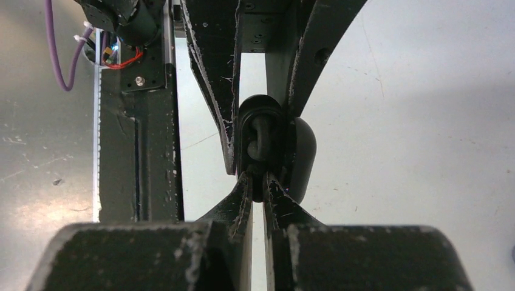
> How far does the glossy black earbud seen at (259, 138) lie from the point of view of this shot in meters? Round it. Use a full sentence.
The glossy black earbud seen at (259, 138) appears at a camera distance of 0.13m.
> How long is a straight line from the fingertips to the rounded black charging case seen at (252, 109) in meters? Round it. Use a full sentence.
Measured at the fingertips, my distance to the rounded black charging case seen at (252, 109) is 0.04m.
